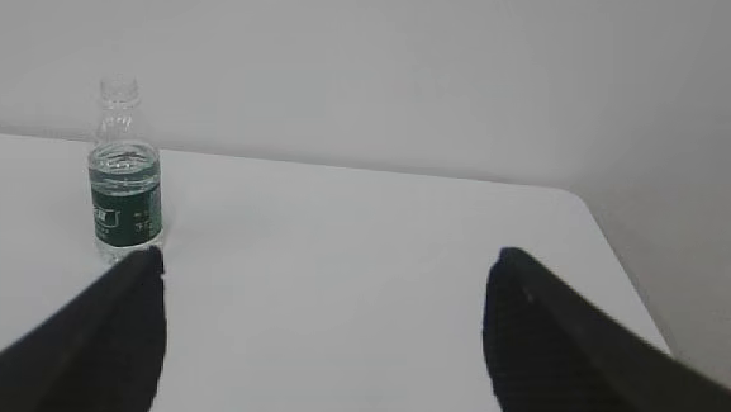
Q: What's the fingertip-to-target distance if the target is the bottle in m?
A: 0.443 metres
